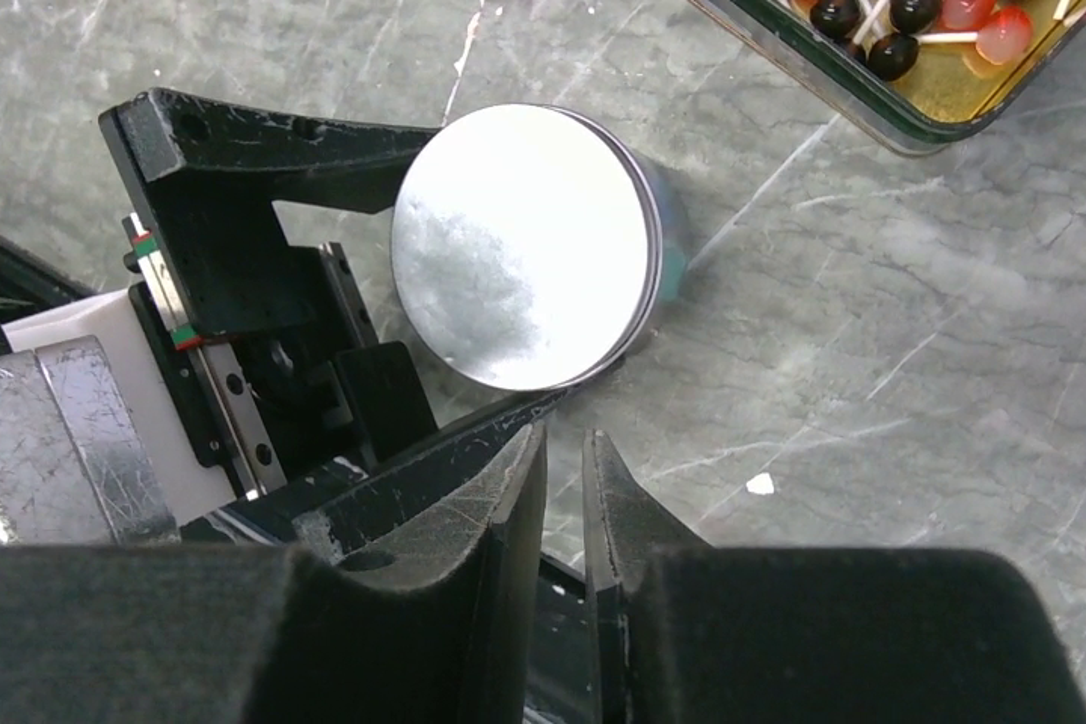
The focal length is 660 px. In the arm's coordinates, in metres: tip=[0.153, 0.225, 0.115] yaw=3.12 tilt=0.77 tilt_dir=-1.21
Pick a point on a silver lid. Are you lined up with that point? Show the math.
Silver lid: at (524, 240)
Spot straight below the gripper: (668, 364)
Gap right in the image ≈ -0.027 m
Gap up in the image ≈ 0.045 m
Image right, in the arm's axes = (cos(yaw), sin(yaw)) = (cos(3.12), sin(3.12)) = (-1.000, 0.022)
Image up, in the arm's axes = (-sin(yaw), cos(yaw)) = (-0.022, -1.000)
Move = gap right × image right + gap up × image up = -0.027 × (-1.000, 0.022) + 0.045 × (-0.022, -1.000) = (0.026, -0.046) m
Target = tip + move = (0.153, 0.225) + (0.026, -0.046) = (0.179, 0.179) m
Length of the move = √(0.026² + (-0.046)²) = 0.053 m
Lined up (within 0.02 m)? 0.053 ≥ 0.02, so no
